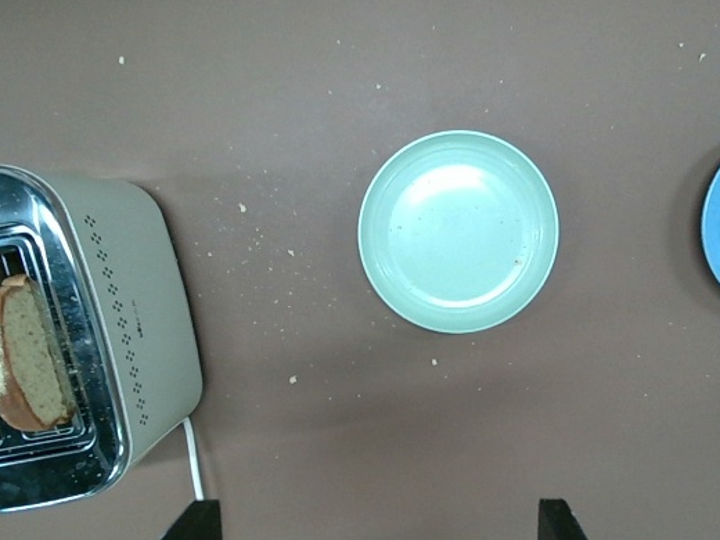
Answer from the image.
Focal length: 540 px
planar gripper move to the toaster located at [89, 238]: 8.9 inches to the left / 3.6 inches up
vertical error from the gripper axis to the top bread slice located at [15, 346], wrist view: 0.9 inches up
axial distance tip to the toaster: 9.0 inches
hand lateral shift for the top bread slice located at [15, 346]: 9.6 inches to the left
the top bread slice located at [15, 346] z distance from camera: 13.3 inches
